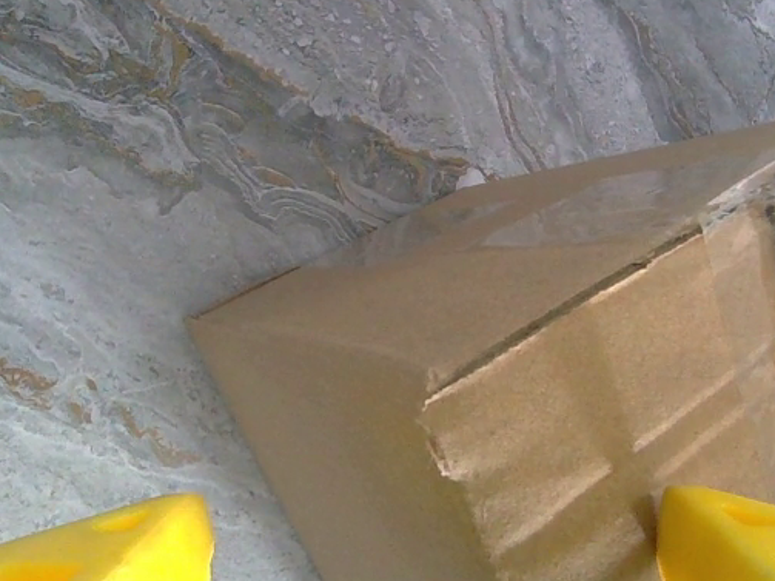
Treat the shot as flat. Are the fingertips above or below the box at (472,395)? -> below
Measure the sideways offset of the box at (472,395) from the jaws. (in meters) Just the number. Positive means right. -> +0.005
